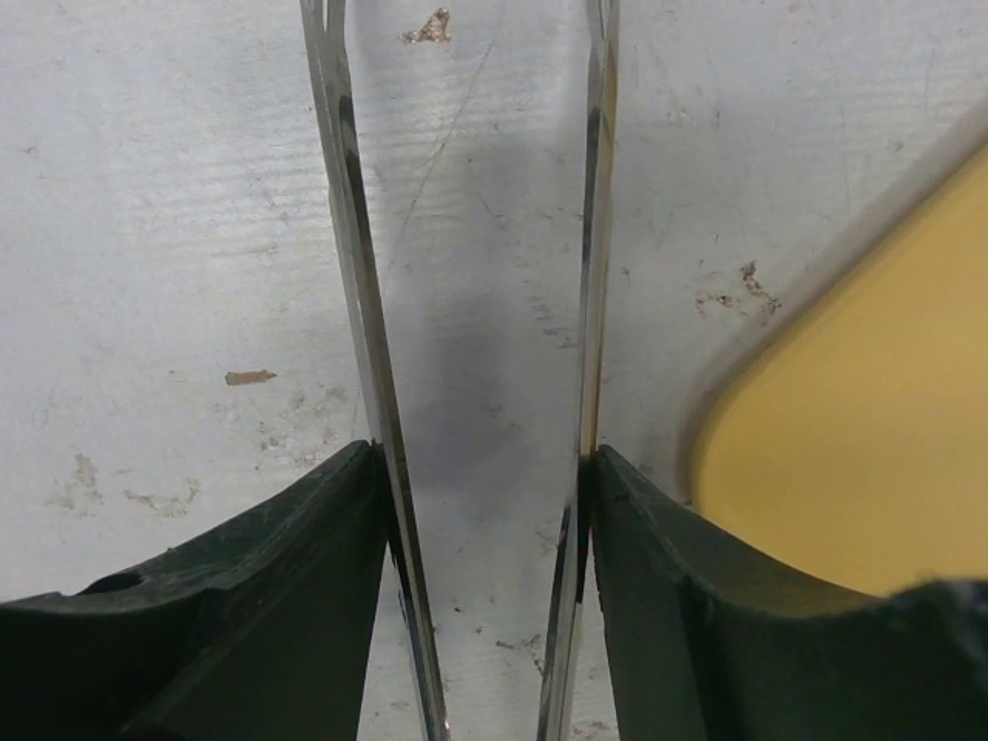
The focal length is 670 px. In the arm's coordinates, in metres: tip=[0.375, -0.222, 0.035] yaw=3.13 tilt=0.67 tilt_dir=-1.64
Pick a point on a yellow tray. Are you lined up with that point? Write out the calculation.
Yellow tray: at (934, 436)
Spot straight below the gripper: (482, 427)
Error right in the image ~ 0.117 m
Error up in the image ~ -0.002 m
Image right, in the arm's axes = (cos(yaw), sin(yaw)) = (cos(3.13), sin(3.13)) = (-1.000, 0.012)
Image up, in the arm's axes = (-sin(yaw), cos(yaw)) = (-0.012, -1.000)
Move = error right * image right + error up * image up = 0.117 * (-1.000, 0.012) + (-0.002) * (-0.012, -1.000) = (-0.117, 0.003) m
New position = tip + move = (0.375, -0.222) + (-0.117, 0.003) = (0.258, -0.219) m
Distance to move = sqrt((-0.117)**2 + 0.003**2) = 0.117 m
Lined up (within 0.02 m)? 0.117 >= 0.02, so no
